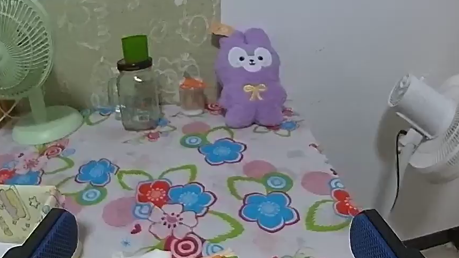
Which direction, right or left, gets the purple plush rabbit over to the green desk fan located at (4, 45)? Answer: left
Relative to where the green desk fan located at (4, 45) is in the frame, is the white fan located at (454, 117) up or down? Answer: down
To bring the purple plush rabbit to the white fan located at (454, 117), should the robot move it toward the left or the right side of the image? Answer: right
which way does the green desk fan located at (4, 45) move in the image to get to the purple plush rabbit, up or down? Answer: down
